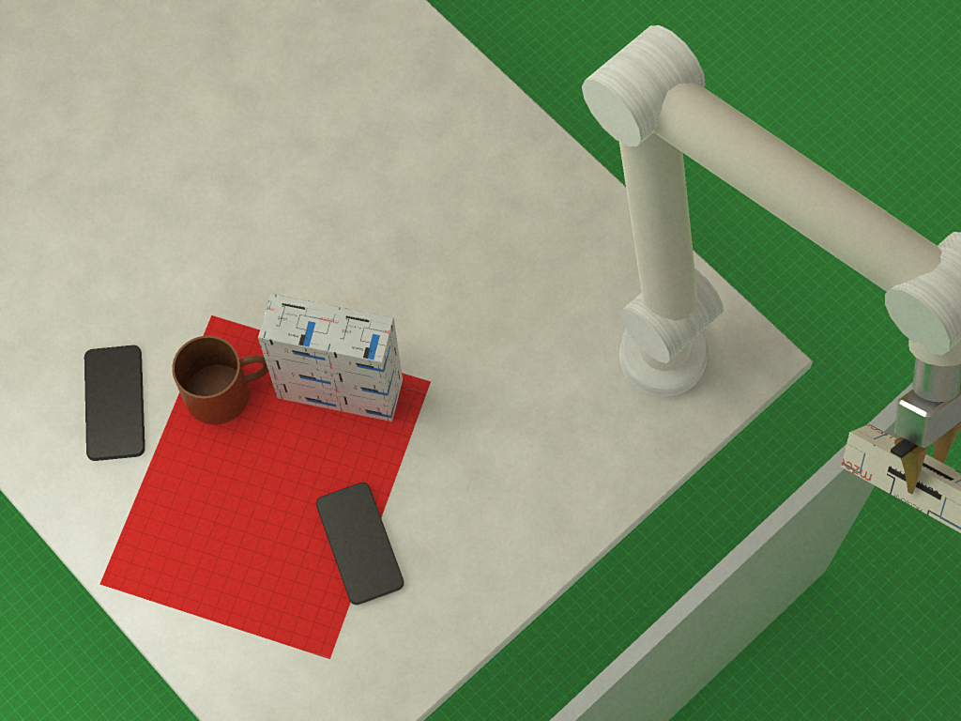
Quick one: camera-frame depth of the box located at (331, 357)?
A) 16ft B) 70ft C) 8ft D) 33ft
C) 8ft

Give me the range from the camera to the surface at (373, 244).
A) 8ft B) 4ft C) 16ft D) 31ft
A) 8ft

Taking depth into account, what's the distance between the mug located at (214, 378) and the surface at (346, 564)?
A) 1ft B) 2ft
A) 1ft

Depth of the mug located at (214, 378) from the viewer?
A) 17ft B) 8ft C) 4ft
B) 8ft

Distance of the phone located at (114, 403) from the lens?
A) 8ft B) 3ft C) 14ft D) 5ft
A) 8ft

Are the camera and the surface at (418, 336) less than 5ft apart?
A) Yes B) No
B) No

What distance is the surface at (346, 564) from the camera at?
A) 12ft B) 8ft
B) 8ft

